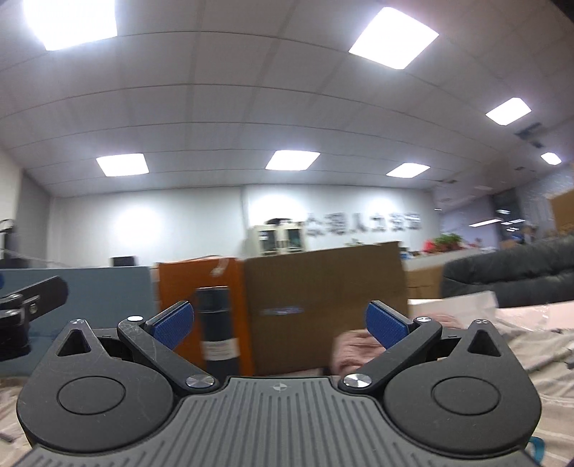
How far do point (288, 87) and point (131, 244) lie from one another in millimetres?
3118

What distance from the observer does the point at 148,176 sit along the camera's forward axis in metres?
3.48

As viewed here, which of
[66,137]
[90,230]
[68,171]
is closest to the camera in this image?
[66,137]

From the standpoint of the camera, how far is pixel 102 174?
3060mm

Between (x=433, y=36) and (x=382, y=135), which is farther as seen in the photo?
(x=382, y=135)

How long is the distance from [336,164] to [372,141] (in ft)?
2.60

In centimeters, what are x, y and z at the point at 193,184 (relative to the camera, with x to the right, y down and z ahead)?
(-135.7, -85.8, 404.9)

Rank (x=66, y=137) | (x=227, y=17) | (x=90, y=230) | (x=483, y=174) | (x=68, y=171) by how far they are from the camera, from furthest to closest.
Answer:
(x=483, y=174), (x=90, y=230), (x=68, y=171), (x=66, y=137), (x=227, y=17)

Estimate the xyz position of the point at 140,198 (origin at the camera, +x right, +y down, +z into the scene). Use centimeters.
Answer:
(-219.9, -63.8, 383.9)

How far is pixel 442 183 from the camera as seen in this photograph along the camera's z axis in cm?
508.4

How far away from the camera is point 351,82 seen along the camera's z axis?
2.15 metres

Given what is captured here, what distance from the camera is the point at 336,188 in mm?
4830

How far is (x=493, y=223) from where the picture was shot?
4.74m

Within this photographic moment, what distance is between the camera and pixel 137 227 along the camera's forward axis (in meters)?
3.72

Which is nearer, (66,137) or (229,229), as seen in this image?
(66,137)

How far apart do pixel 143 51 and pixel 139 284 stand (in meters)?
1.88

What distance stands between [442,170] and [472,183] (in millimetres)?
1380

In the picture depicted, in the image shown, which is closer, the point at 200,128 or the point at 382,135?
the point at 200,128

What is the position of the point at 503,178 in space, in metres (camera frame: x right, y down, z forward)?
(5.279, -1.396, 4.459)

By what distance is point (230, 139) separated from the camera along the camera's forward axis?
2955mm

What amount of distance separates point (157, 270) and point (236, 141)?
9.097ft

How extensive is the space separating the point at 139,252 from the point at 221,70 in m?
2.90

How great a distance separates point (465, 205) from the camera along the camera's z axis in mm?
5172
